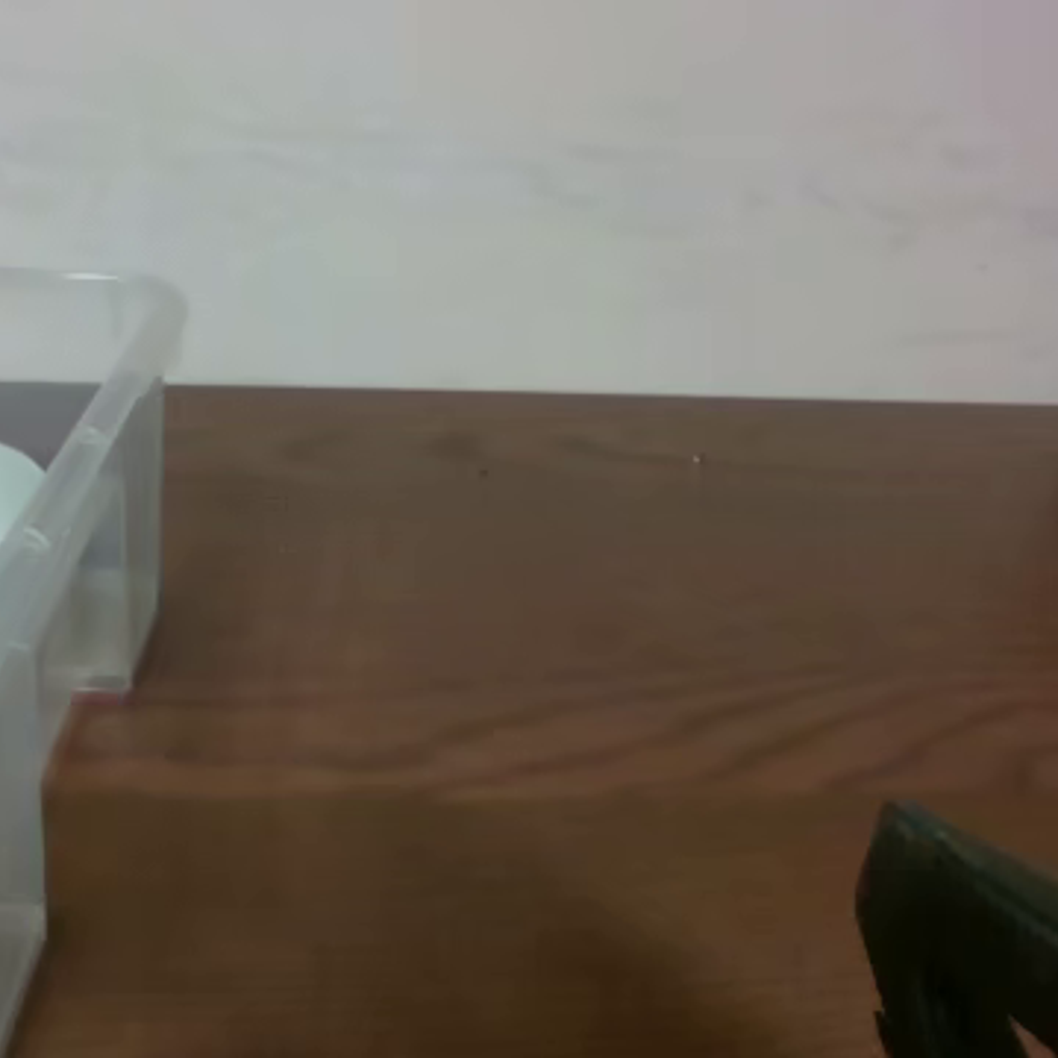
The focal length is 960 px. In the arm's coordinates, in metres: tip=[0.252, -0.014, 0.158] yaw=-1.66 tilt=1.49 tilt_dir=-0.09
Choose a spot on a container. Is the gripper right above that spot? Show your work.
Container: pixel (63, 483)
Where the gripper would land: below the picture
Gap right in the picture ≈ -0.080 m
Gap up in the picture ≈ 0.137 m
Picture right, in the arm's axes = (cos(yaw), sin(yaw)) = (cos(-1.66), sin(-1.66)) = (-0.089, -0.996)
Picture up, in the arm's axes = (-sin(yaw), cos(yaw)) = (0.996, -0.089)
Move = gap right · picture right + gap up · picture up = -0.080 · (-0.089, -0.996) + 0.137 · (0.996, -0.089) = (0.144, 0.067) m
New position = tip + move = (0.252, -0.014) + (0.144, 0.067) = (0.396, 0.053) m
Length of the move = √(0.144² + 0.067²) = 0.159 m
Lined up (within 0.02 m)? 0.159 ≥ 0.02, so no
